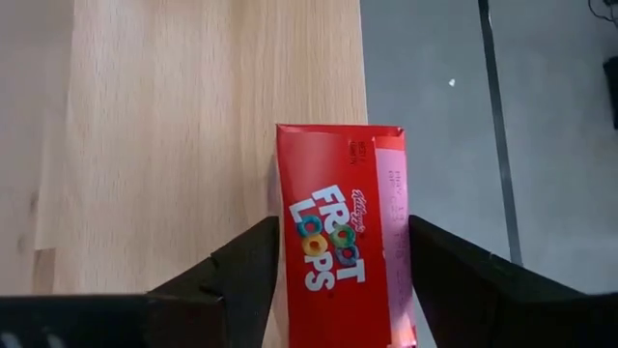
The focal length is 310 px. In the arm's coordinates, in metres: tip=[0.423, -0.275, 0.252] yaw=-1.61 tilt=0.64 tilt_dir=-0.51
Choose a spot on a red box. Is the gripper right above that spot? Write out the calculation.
Red box: pixel (328, 242)
Going straight down, the gripper lands at: (345, 227)
Offset right in the image ≈ -0.011 m
Offset up in the image ≈ -0.004 m
Image right, in the arm's axes = (cos(yaw), sin(yaw)) = (cos(-1.61), sin(-1.61)) = (-0.039, -0.999)
Image up, in the arm's axes = (-sin(yaw), cos(yaw)) = (0.999, -0.039)
Move = offset right · image right + offset up · image up = -0.011 · (-0.039, -0.999) + (-0.004) · (0.999, -0.039) = (-0.004, 0.011) m
Goal = tip + move = (0.423, -0.275) + (-0.004, 0.011) = (0.419, -0.264) m
Length of the move = √((-0.004)² + 0.011²) = 0.012 m
Lined up (within 0.02 m)? 0.012 < 0.02, so yes
